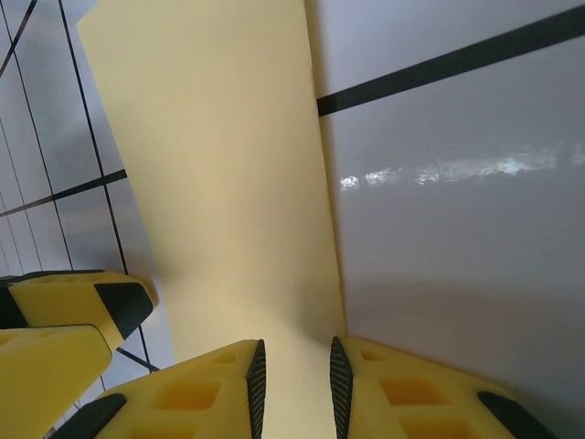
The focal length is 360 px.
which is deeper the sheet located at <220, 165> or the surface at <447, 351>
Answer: the sheet located at <220, 165>
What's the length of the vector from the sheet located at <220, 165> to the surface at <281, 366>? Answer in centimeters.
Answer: approximately 6.5 cm
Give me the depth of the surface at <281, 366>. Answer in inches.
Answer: approximately 4.4 in
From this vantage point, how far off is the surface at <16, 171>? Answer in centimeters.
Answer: approximately 30.8 cm
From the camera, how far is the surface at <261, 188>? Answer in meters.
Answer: approximately 0.100 m
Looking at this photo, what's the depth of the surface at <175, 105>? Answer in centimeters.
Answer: approximately 12.0 cm
